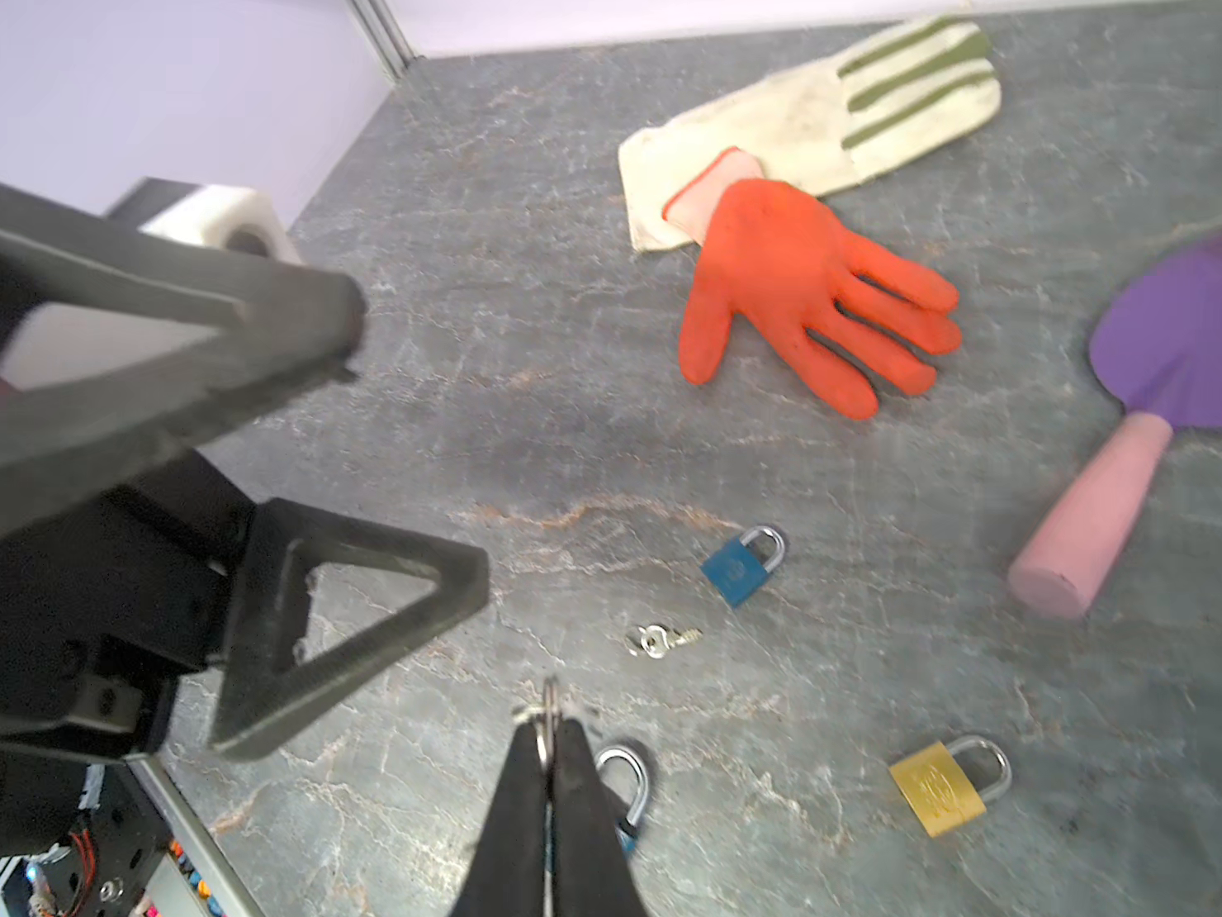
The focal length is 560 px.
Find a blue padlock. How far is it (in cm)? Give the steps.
Position in the image: (731, 569)
Endpoints: (717, 587), (781, 535)
Size in the image = √((781 − 717)² + (587 − 535)²) = 82 px
Physical size ≈ 4.5 cm
Depth = focal length × physical size / size in the image = 560 × 4.5 / 82 = 30.7 cm
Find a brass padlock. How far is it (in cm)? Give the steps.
Position in the image: (945, 800)
Endpoints: (909, 803), (1007, 755)
Size in the image = √((1007 − 909)² + (803 − 755)²) = 109 px
Physical size ≈ 4.6 cm
Depth = focal length × physical size / size in the image = 560 × 4.6 / 109 = 23.6 cm
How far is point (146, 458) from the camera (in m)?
0.071
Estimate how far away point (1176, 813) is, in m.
0.203
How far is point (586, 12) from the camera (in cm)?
58.6
